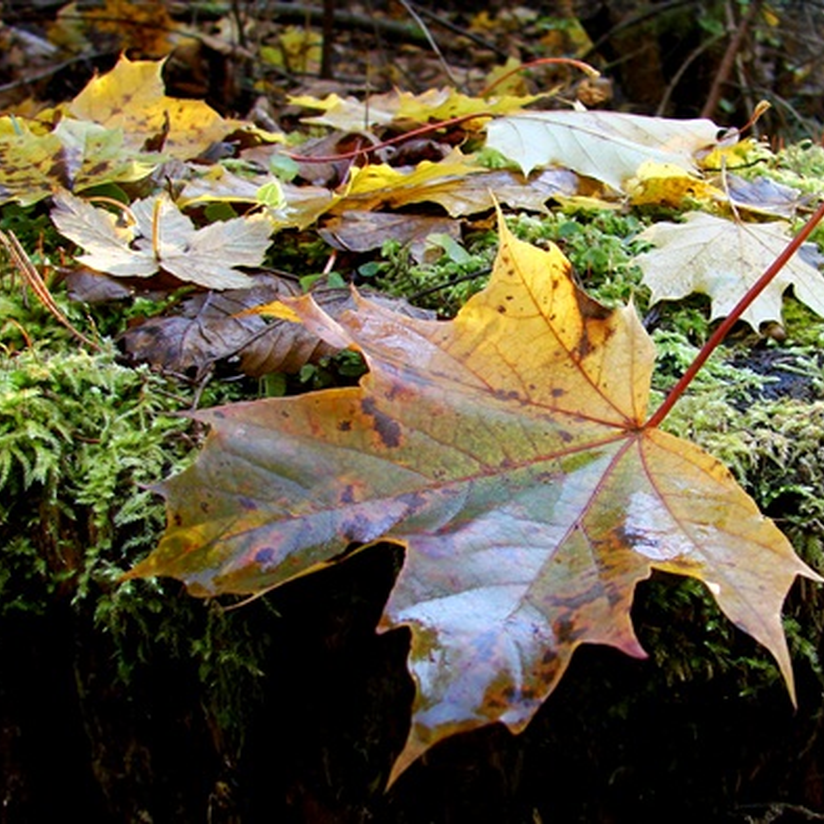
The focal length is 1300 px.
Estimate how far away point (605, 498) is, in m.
0.312
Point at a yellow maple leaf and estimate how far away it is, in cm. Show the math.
Position in the image: (149, 109)
Edges: (86, 86), (220, 136)
Size in pixels = √((220 − 86)² + (136 − 86)²) = 143 px
Physical size ≈ 6.1 cm
Distance = focal length × physical size ÷ size in pixels = 1300 × 6.1 ÷ 143 = 55.5 cm
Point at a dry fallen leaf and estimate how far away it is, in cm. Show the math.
Position in the image: (601, 143)
Edges: (486, 139), (716, 145)
Size in pixels = √((716 − 486)² + (145 − 139)²) = 230 px
Physical size ≈ 8.3 cm
Distance = focal length × physical size ÷ size in pixels = 1300 × 8.3 ÷ 230 = 46.9 cm
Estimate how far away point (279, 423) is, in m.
0.305
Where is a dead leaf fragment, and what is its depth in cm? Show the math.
Position in the image: (477, 492)
Edges: (170, 479), (772, 523)
Size in pixels = √((772 − 170)² + (523 − 479)²) = 604 px
Physical size ≈ 14.1 cm
Distance = focal length × physical size ÷ size in pixels = 1300 × 14.1 ÷ 604 = 30.3 cm
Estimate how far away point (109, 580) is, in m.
0.326
